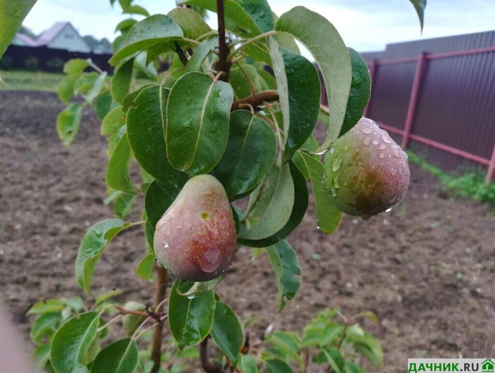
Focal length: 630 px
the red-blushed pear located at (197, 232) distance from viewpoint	45.1 cm
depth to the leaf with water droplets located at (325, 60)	45.2 cm
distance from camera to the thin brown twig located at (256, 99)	53.6 cm
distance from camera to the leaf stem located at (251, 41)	50.7 cm
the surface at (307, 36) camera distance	46.5 cm
